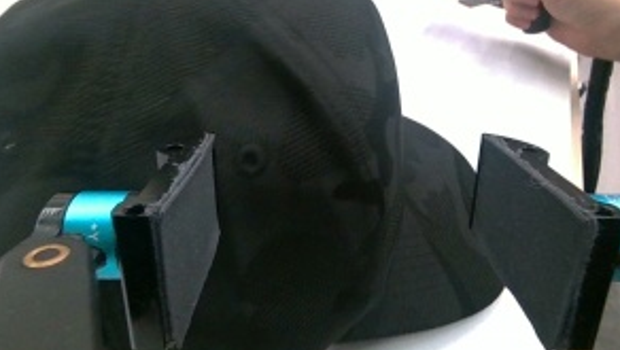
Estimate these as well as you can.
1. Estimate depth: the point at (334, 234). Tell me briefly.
In camera coordinates, the point at (334, 234) has a depth of 14.0cm.
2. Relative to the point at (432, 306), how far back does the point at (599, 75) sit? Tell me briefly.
Taking the point at (432, 306) as the reference, the point at (599, 75) is farther away by 24.1cm.
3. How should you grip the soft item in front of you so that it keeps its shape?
Gently, without crushing it.
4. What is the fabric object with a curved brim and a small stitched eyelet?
It is a cap.
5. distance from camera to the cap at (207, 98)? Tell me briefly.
The cap at (207, 98) lies at roughly 12.8cm from the camera.
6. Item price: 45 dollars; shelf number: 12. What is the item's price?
45 dollars
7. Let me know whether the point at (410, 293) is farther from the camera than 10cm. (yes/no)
yes
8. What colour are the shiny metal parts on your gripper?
They are bright turquoise blue.
